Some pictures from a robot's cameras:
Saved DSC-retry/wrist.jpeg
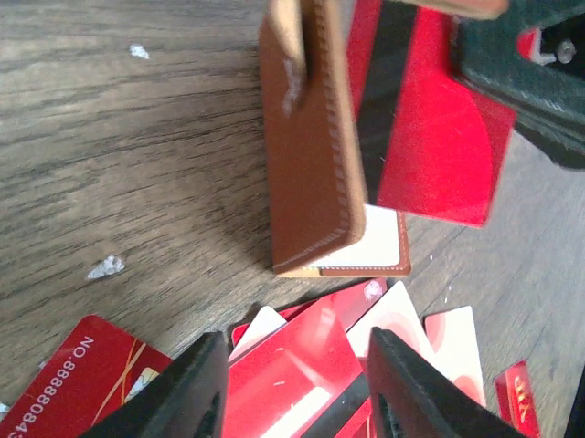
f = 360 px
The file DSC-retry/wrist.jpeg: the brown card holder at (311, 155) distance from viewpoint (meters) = 0.10
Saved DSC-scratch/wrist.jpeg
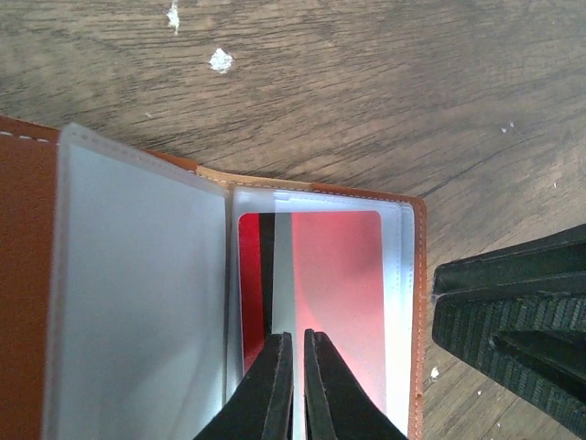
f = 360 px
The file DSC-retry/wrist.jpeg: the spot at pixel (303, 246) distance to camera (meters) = 0.11
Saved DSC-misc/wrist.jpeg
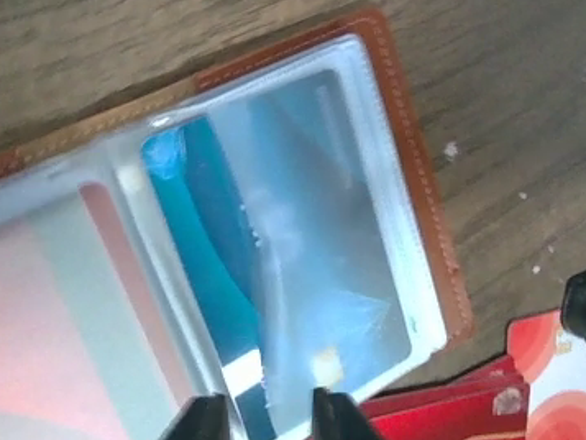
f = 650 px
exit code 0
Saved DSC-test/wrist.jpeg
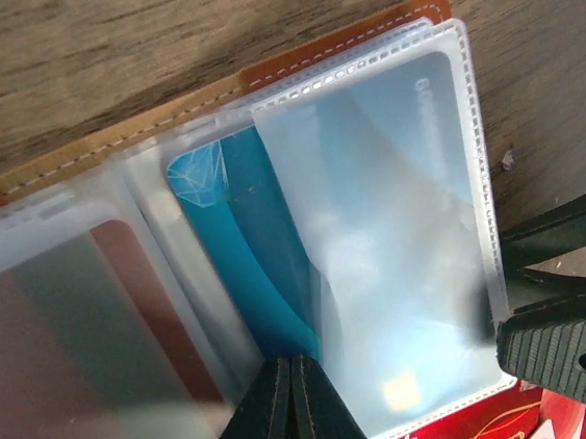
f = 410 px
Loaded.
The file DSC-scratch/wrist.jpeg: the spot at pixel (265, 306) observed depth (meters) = 0.11
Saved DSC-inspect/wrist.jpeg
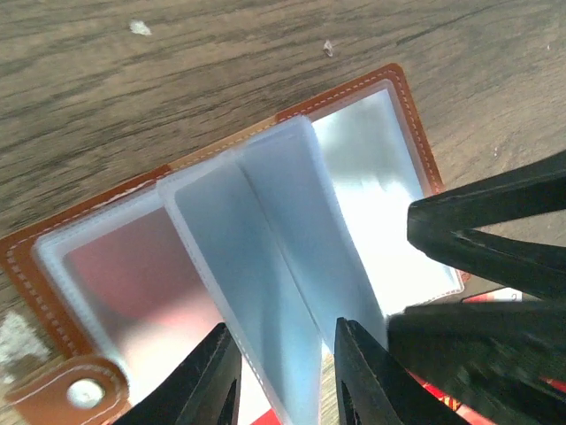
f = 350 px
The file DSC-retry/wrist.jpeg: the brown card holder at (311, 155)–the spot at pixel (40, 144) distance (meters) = 0.08
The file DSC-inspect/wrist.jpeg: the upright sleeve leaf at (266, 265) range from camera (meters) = 0.11
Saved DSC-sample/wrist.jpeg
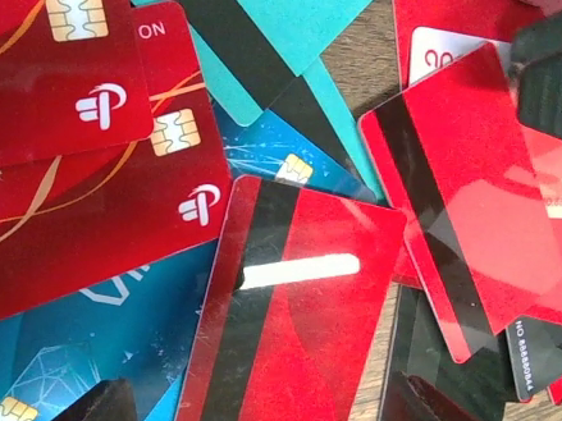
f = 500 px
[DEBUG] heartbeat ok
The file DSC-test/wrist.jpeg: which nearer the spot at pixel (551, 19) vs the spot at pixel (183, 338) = spot at pixel (183, 338)
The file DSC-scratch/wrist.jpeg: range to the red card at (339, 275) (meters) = 0.12
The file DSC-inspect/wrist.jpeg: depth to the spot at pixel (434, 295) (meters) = 0.17
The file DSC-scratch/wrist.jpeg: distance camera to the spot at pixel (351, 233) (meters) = 0.12
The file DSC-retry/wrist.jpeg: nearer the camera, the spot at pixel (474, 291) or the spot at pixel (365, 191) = spot at pixel (365, 191)
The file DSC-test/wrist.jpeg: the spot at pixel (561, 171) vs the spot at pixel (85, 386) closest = spot at pixel (85, 386)
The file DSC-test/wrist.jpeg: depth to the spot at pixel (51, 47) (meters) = 0.06
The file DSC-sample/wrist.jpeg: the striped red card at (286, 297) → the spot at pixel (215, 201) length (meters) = 0.03
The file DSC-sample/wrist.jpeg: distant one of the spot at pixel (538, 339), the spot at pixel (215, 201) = spot at pixel (538, 339)
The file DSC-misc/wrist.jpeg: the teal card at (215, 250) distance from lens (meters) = 0.15
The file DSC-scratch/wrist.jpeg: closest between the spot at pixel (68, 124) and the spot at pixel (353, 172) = spot at pixel (68, 124)
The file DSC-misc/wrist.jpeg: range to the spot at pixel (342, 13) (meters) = 0.17
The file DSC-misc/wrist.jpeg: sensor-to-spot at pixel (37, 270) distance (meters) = 0.13
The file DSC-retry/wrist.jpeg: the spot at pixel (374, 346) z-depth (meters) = 0.09
